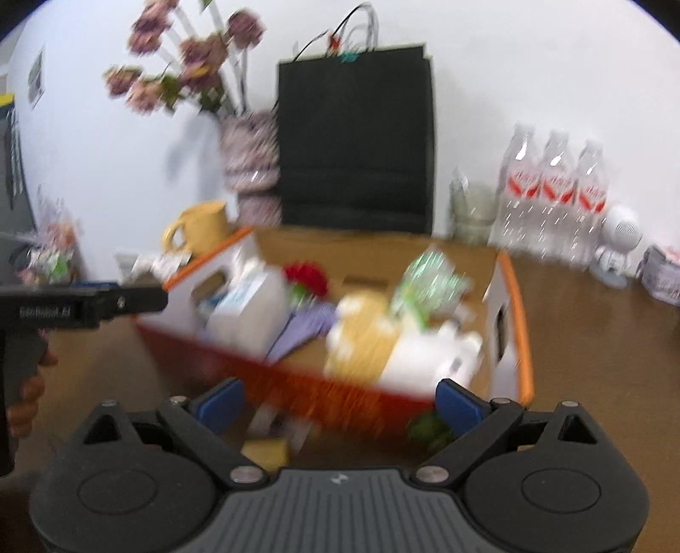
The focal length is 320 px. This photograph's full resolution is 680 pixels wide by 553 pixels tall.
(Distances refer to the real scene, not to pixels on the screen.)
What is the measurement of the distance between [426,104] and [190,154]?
62.7cm

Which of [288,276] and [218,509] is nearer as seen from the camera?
[218,509]

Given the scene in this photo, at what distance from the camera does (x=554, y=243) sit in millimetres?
448

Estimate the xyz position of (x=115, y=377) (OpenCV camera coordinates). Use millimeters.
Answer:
(-250, 79, 280)

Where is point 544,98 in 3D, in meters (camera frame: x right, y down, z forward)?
(0.334, -0.343, 0.355)

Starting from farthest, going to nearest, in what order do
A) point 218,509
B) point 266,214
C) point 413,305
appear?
1. point 266,214
2. point 413,305
3. point 218,509

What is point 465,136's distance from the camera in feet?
1.49

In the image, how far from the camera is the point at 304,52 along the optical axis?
45.0cm

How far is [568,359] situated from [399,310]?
20.0 cm

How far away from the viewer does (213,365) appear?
0.745 ft

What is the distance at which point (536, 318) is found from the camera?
334mm

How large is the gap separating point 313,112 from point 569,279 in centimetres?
48.7

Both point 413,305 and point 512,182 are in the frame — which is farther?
point 512,182

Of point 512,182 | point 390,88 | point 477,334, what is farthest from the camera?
point 512,182

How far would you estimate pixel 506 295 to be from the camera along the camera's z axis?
267 millimetres

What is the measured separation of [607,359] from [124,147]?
50.42 inches

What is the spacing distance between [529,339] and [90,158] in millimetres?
1492

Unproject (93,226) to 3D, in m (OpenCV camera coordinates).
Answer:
(-1.132, -0.365, 1.082)

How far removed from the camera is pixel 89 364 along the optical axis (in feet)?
0.97

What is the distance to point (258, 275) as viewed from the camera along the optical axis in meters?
0.30

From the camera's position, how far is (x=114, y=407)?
71 millimetres

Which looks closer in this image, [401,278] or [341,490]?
[341,490]

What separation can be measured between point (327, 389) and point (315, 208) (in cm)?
39.0
